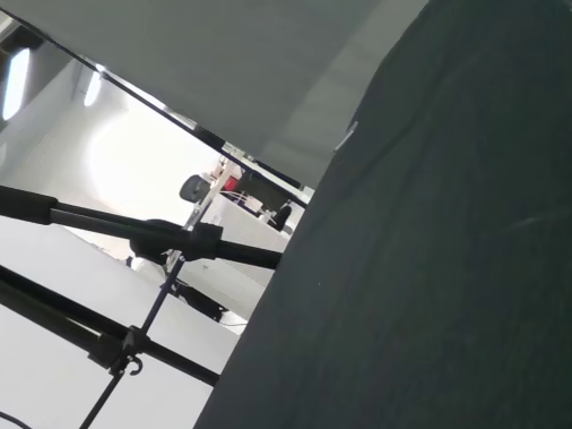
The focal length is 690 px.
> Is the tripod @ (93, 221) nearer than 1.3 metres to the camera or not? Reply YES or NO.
YES
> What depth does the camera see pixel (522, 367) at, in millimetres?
194 millimetres
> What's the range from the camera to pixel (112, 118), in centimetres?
722.7 centimetres
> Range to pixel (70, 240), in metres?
2.751 metres
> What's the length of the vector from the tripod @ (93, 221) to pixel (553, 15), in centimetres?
51.9 centimetres
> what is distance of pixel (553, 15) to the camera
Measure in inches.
14.0 inches
